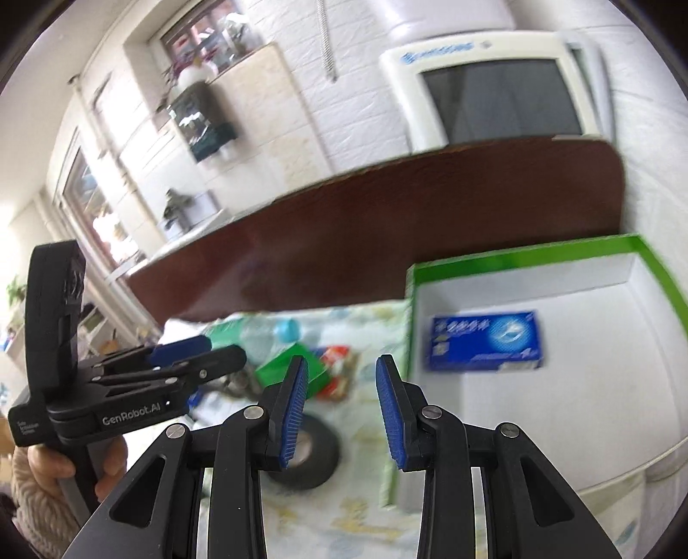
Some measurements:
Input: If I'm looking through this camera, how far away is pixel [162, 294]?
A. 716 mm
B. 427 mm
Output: B
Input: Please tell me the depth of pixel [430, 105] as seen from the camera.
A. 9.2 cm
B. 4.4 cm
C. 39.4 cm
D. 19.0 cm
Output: D
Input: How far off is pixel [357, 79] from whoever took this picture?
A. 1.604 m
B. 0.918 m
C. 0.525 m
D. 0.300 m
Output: C
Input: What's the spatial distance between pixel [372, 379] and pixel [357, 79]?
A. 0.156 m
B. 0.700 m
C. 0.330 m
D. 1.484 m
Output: B
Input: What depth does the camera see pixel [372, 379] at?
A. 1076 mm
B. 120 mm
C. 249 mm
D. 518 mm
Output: C
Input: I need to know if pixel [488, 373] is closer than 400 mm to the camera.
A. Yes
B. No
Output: A
